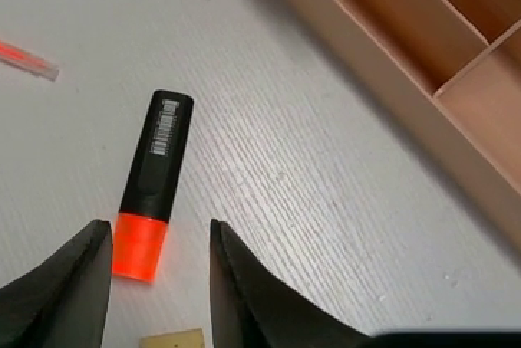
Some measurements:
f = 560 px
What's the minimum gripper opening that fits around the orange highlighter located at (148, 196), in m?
I'd put it at 0.026 meters.
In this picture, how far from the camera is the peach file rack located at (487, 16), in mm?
Roughly 293 millimeters from the viewpoint.
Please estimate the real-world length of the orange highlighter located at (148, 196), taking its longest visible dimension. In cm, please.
Somewhere around 10.4 centimeters.
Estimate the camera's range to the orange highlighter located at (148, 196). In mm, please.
298 millimeters or so.
